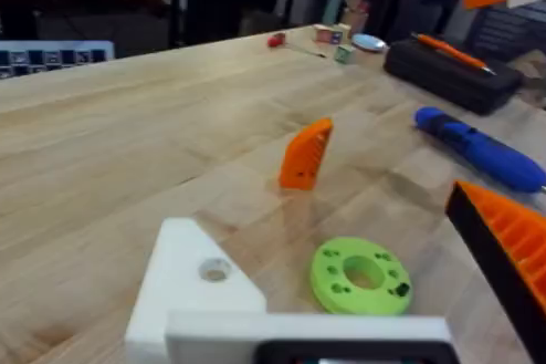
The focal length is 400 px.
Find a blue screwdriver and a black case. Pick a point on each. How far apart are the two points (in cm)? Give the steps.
Blue screwdriver: pixel (483, 151), depth ≈ 57.0 cm
Black case: pixel (449, 71), depth ≈ 75.5 cm
Gap across the image ≈ 16.3 cm
Depth gap = 75.5 - 57.0 = 18.5 cm
Total distance = sqrt(gap across the image^2 + depth gap^2) = sqrt(16.3^2 + 18.5^2) = 24.7 cm
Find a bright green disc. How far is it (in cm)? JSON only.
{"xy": [363, 277], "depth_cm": 37.7}
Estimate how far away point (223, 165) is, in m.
0.486
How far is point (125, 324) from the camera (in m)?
0.302
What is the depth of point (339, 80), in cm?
77.1
